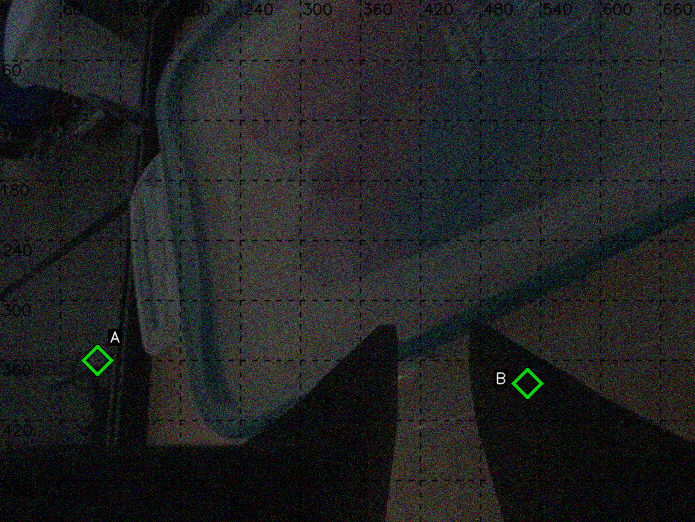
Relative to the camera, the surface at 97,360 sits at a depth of 217 centimeters.
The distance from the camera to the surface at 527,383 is 7 centimeters.
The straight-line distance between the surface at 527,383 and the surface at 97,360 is 241 centimeters.
